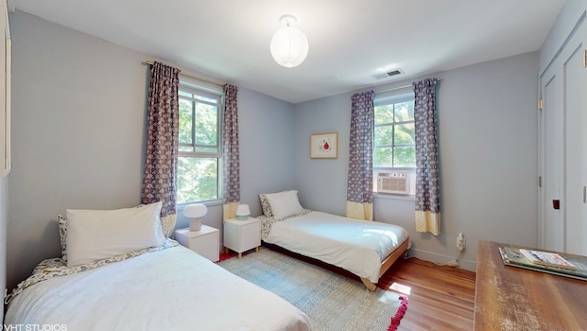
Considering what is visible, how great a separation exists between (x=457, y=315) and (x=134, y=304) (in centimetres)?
250

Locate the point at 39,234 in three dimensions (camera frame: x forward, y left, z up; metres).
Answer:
(1.92, 2.24, -0.60)

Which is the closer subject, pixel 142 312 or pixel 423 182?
pixel 142 312

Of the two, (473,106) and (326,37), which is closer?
(326,37)

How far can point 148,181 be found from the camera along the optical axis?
2470 mm

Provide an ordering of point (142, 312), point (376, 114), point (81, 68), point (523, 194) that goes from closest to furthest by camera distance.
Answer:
1. point (142, 312)
2. point (81, 68)
3. point (523, 194)
4. point (376, 114)

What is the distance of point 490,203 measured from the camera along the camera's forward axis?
2.68m

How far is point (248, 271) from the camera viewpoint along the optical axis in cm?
267

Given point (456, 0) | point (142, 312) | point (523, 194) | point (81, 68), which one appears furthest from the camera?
point (523, 194)

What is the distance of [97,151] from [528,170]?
458cm

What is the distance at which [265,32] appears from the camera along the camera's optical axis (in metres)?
2.07

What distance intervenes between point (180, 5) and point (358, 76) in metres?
2.26

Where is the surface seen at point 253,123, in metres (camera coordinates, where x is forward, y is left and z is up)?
(3.75, 0.67, 0.71)

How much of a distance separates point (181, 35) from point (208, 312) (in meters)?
2.36

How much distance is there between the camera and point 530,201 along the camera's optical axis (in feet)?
8.09

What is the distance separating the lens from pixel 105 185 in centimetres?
227

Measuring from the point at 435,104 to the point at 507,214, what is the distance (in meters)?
1.54

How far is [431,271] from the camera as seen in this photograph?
2.73 meters

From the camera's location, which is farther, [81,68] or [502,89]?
[502,89]

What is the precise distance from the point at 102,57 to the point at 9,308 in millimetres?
2191

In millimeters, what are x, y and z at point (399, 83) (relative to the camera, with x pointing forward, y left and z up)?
(3259, -1545, 1193)

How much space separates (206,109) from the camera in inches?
126

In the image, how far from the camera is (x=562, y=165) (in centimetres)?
179
